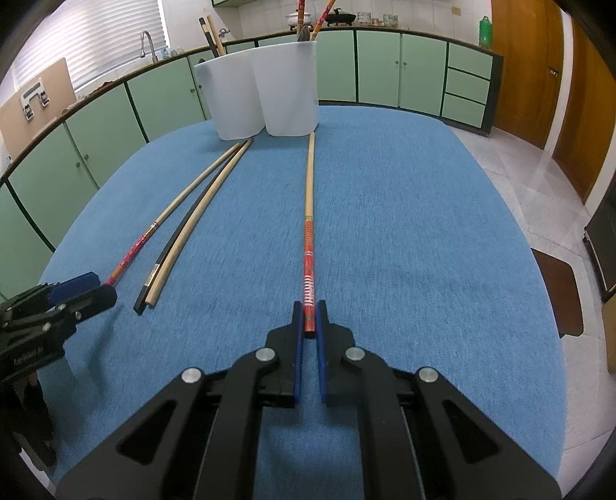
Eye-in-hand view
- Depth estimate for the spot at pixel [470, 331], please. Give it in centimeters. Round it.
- It's roughly 11 cm from the lens.
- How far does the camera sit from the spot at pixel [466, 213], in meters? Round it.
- About 0.16 m from the camera.
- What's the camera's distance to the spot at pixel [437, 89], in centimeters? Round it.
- Looks like 131 cm.
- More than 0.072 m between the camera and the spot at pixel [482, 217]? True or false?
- True.
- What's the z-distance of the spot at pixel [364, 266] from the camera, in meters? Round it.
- Somewhere near 0.14 m.
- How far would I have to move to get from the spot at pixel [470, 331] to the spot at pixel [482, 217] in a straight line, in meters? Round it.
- approx 0.11 m
